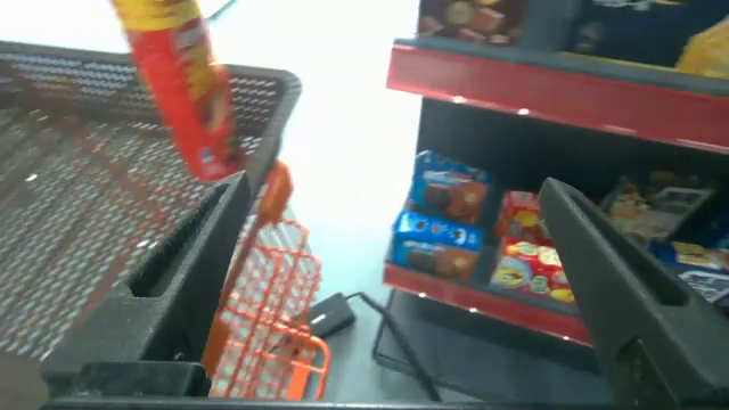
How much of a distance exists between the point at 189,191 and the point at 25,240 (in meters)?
0.16

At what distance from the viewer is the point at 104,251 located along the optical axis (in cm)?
36.5

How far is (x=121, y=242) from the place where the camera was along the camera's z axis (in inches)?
14.60

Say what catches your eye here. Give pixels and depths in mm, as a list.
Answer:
- basket (92,228): 379 mm

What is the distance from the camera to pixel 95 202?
0.40 m

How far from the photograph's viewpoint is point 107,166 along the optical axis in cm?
43.1

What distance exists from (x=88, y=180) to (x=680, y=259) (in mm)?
760

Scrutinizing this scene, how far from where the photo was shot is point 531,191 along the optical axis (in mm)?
747

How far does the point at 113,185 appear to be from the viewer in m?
0.41

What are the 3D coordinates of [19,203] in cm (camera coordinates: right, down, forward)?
(-36.9, -0.7, 39.6)

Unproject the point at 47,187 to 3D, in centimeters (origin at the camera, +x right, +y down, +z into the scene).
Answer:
(-35.3, -2.5, 41.2)

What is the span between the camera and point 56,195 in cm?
40.4

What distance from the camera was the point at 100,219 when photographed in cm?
38.6
